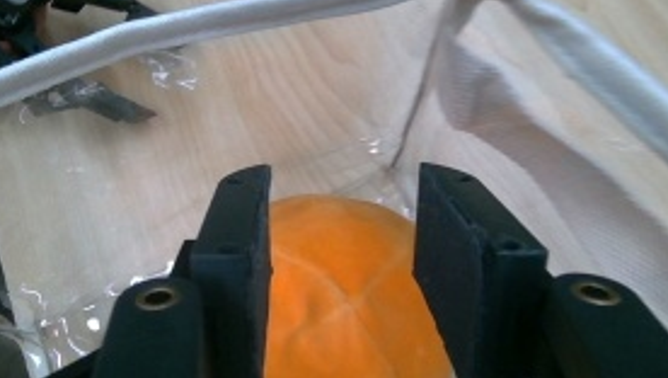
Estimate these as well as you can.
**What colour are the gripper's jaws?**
The gripper's jaws are black.

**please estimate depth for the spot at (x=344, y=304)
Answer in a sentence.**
Relative to the camera, the spot at (x=344, y=304) sits at a depth of 6.7 inches.

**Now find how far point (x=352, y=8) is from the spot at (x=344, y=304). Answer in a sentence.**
The segment joining the spot at (x=344, y=304) and point (x=352, y=8) has a length of 3.6 inches.

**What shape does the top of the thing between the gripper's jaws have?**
Rounded, like a dome

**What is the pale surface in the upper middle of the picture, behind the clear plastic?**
It is a light surface with a wood-grain look.

